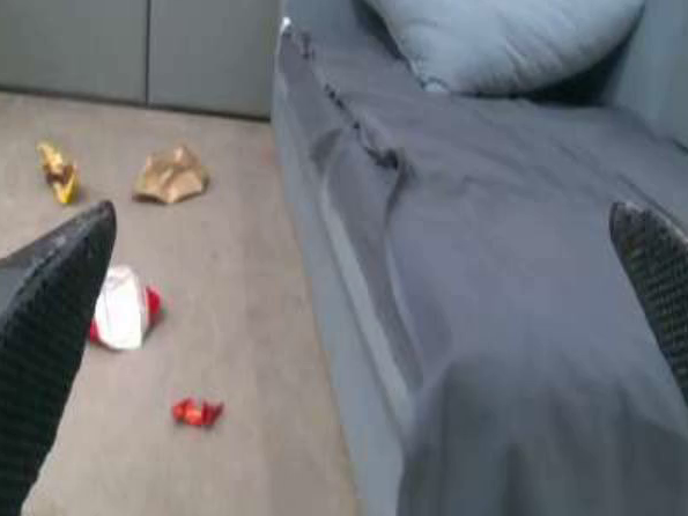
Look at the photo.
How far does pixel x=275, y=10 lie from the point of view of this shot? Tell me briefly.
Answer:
The z-distance from the camera to pixel x=275, y=10 is 1.77 m.
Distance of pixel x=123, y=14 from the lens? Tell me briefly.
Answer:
Measured from the camera, pixel x=123, y=14 is 1.68 m away.
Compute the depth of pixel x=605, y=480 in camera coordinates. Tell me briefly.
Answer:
The camera's distance to pixel x=605, y=480 comes out to 0.47 m.
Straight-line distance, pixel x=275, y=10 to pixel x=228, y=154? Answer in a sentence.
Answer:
Measured point to point, pixel x=275, y=10 and pixel x=228, y=154 are 0.43 m apart.
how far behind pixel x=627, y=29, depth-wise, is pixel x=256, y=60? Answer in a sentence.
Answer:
The distance from the camera to pixel x=256, y=60 exceeds that to pixel x=627, y=29 by 0.68 m.
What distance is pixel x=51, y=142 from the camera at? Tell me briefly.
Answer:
Pixel x=51, y=142 appears at a camera distance of 1.44 m.
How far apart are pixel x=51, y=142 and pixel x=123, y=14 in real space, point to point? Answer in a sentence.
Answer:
The real-world distance between pixel x=51, y=142 and pixel x=123, y=14 is approximately 0.43 m.
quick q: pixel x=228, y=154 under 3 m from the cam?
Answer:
yes
